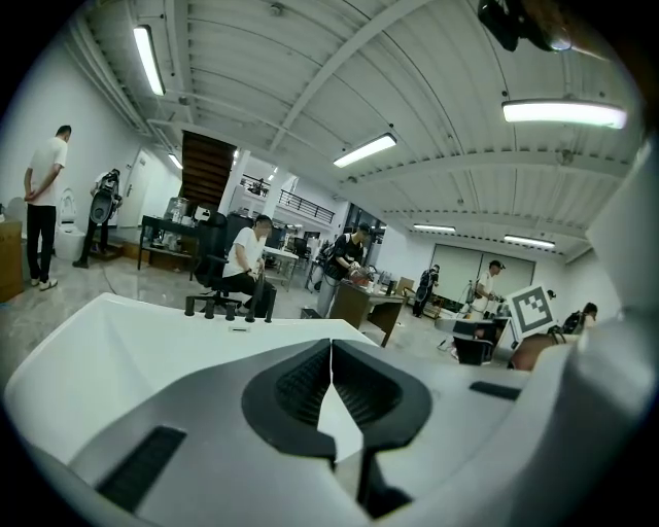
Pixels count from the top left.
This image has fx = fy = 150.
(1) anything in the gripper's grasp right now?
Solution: no, nothing held
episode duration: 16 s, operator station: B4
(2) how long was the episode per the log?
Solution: 16 s
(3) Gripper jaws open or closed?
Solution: The jaws are closed, with their tips together.
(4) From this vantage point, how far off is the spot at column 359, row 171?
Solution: about 3.04 meters
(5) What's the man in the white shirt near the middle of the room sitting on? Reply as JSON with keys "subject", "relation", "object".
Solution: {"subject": "man in white shirt", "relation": "on", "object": "black office chair"}
